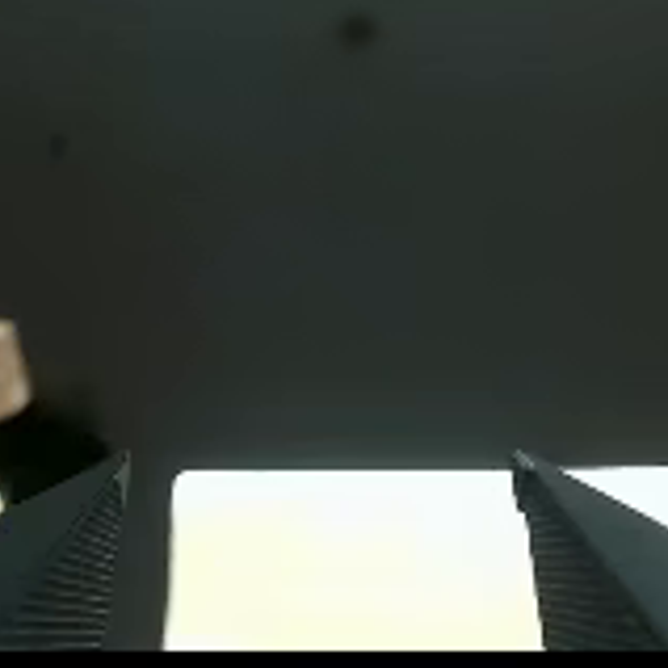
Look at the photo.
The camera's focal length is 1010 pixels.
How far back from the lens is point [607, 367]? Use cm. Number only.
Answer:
38.2
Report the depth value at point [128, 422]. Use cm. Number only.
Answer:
39.5
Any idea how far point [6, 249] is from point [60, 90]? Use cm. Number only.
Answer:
7.4
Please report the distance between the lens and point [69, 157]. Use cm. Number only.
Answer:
42.5
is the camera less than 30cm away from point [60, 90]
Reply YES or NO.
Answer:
NO
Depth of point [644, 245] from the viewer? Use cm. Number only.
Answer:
39.0
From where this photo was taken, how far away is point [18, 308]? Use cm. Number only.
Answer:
41.4
